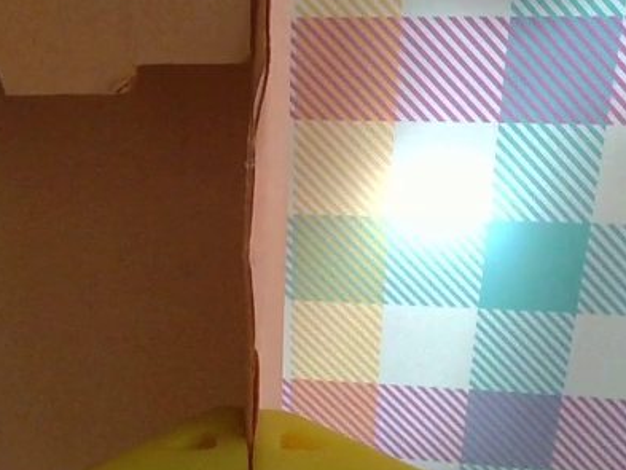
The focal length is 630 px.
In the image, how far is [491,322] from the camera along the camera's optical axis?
619 millimetres

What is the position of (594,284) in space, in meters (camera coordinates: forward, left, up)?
(0.602, -0.254, -0.044)

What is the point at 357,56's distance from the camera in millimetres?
537

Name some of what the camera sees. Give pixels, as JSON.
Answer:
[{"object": "paper box", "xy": [26, 301]}]

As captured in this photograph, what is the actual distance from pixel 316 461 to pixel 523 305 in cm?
57.2

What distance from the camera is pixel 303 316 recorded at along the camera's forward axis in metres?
0.62

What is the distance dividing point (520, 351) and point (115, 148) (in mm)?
589

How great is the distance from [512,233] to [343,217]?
0.15m

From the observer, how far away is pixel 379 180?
574 millimetres

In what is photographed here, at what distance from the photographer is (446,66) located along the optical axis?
21.24 inches

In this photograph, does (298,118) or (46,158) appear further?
(298,118)

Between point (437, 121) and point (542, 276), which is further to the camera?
point (542, 276)

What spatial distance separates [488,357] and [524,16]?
12.40 inches

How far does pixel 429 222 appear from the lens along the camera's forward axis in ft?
1.93

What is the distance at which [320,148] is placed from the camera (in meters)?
0.56

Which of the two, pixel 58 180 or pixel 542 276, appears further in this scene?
pixel 542 276

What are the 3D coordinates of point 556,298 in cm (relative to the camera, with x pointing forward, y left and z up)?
(60.8, -22.2, -5.8)

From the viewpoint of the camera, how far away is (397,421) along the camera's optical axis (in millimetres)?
659
